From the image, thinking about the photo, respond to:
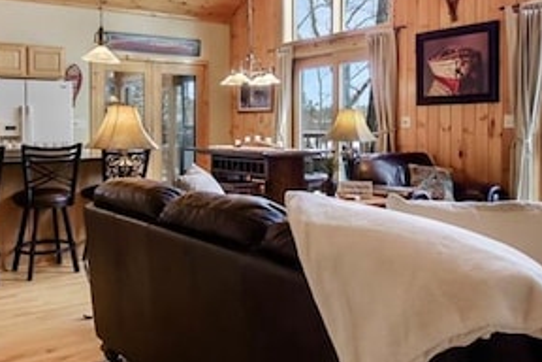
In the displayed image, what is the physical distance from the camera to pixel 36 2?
23.9 ft

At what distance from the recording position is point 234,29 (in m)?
8.90

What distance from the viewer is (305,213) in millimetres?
1630

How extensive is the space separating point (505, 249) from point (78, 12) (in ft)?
23.9

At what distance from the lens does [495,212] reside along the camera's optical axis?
69.5 inches

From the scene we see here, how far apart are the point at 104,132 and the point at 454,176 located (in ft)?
11.7

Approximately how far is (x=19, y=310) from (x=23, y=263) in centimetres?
120

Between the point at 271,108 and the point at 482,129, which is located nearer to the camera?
the point at 482,129

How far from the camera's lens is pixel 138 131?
352 centimetres

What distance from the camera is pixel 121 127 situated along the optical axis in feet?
11.4

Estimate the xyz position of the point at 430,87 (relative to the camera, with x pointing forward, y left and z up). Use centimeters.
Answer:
(602, -157, 94)

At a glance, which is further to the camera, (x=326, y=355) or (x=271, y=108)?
(x=271, y=108)

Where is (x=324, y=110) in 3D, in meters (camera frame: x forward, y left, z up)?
(7.61, -0.66, 0.90)

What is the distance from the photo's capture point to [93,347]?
3.23 metres

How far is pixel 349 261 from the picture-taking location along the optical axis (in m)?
1.47

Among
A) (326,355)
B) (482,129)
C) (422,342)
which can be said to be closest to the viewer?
(422,342)

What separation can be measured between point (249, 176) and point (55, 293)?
2.28 metres

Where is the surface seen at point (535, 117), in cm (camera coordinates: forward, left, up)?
(523, -224, 55)

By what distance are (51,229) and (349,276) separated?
4.24 metres

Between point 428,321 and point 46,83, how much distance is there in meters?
6.43

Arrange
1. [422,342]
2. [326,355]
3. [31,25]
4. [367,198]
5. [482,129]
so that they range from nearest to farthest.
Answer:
[422,342] → [326,355] → [367,198] → [482,129] → [31,25]

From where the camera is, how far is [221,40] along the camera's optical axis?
8929 mm

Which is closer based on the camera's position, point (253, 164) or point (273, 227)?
point (273, 227)
